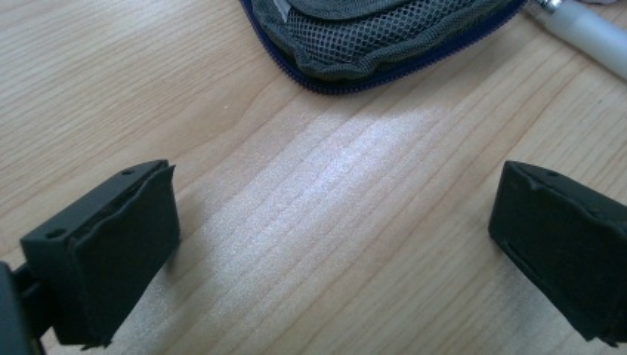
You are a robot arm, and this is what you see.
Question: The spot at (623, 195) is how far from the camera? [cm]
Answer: I'd estimate 10.2 cm.

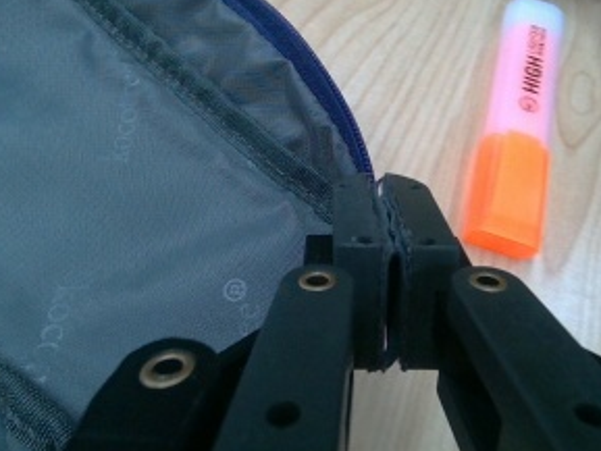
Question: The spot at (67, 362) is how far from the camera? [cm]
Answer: I'd estimate 11.2 cm.

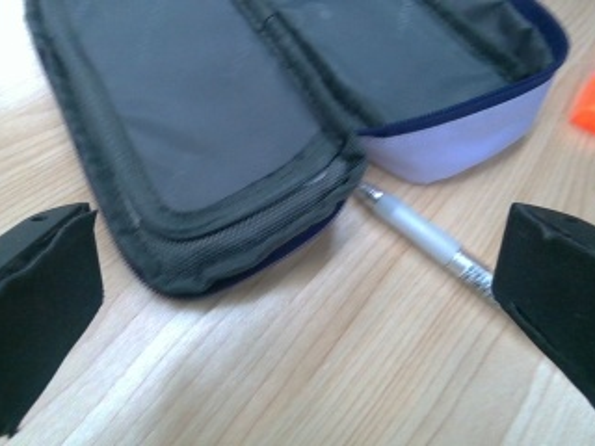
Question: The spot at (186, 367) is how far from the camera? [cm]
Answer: I'd estimate 14.6 cm.

